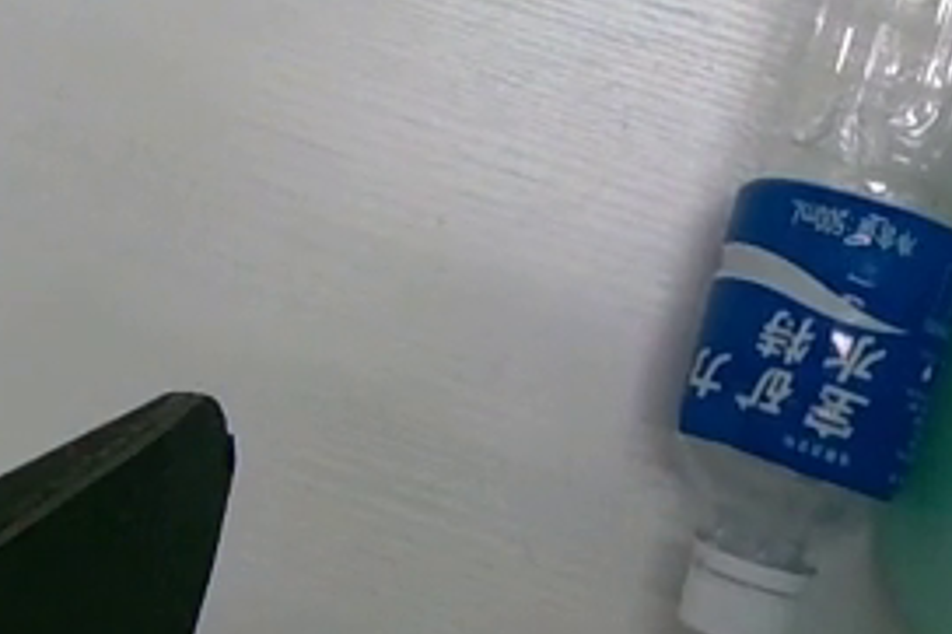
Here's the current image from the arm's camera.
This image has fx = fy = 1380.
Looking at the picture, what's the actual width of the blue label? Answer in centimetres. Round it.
6 cm, roughly.
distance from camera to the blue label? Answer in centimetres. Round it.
It's 33 cm away.
